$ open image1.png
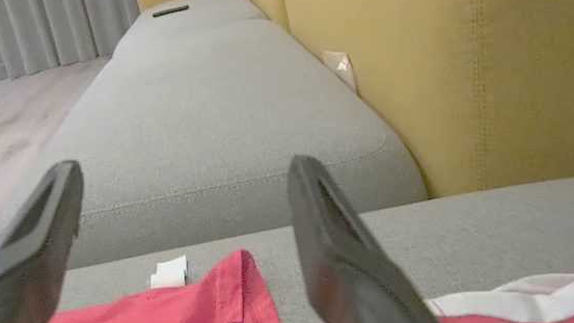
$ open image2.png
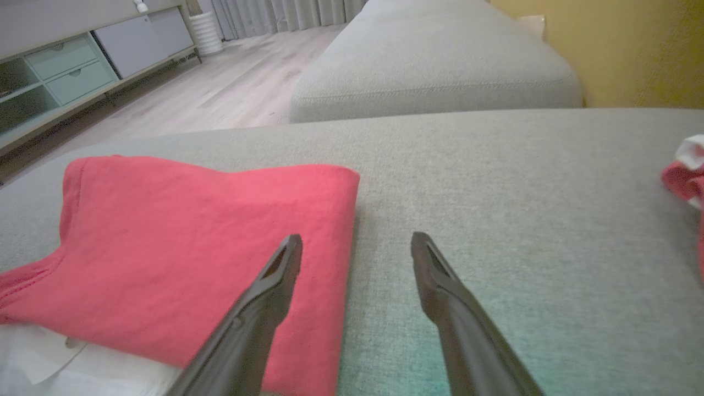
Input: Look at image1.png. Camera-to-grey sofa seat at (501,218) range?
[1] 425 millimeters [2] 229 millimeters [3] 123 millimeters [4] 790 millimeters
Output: [1]
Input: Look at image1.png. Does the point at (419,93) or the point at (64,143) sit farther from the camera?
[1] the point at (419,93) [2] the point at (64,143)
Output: [2]
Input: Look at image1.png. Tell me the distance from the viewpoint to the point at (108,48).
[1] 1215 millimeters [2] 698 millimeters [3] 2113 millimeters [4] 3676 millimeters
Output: [4]
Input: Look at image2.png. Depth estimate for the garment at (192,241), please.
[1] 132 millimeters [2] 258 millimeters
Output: [1]
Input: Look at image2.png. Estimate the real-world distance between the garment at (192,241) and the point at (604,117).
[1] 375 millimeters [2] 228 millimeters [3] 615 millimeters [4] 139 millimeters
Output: [1]
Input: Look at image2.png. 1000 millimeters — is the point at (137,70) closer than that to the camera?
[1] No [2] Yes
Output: [1]
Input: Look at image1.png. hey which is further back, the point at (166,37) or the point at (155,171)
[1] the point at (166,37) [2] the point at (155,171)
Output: [1]
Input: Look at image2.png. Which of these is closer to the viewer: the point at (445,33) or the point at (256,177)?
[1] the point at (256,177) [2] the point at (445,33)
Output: [1]
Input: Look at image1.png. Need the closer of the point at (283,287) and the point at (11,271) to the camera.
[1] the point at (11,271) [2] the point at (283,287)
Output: [1]
